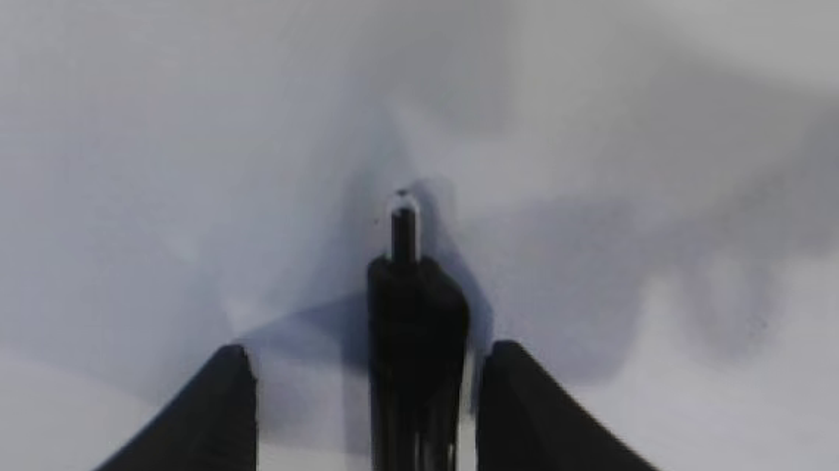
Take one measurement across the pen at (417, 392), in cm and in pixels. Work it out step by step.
Physical span ≈ 1.4 cm
Edges: (372, 394), (460, 391)
Span in the image = √((460 - 372)² + (394 - 391)²) = 88 px
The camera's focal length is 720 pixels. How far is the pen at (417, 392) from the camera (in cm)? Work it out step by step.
Distance from the camera = focal length · physical span / span in the image = 720 · 1.4 / 88 = 11.5 cm
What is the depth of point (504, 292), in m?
0.118
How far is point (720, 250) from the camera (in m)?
0.117
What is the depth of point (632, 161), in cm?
11.2
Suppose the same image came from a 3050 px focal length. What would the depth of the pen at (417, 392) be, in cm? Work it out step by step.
Distance from the camera = focal length · physical span / span in the image = 3050 · 1.4 / 88 = 48.5 cm
